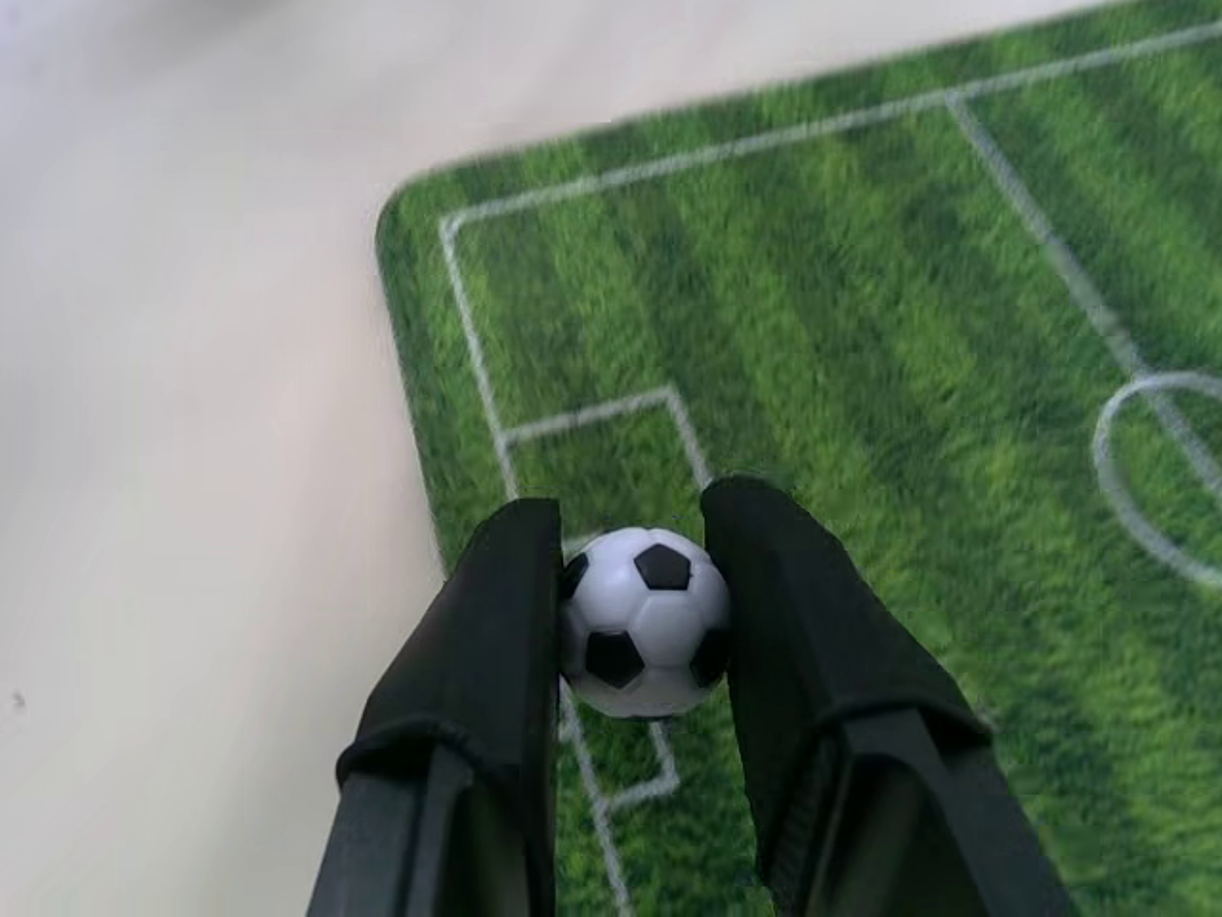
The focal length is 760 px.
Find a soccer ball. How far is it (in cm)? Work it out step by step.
Location: (644, 619)
Opposite edges: (645, 528), (645, 719)
Size in the image = 719 - 528 = 191 px
Actual size ≈ 2.1 cm
Distance from the camera = focal length * actual size / size in the image = 760 * 2.1 / 191 = 8.4 cm
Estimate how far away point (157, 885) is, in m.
0.109
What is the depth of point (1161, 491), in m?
0.124
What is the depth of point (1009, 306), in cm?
14.1
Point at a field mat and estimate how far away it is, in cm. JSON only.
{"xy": [917, 325], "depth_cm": 14.0}
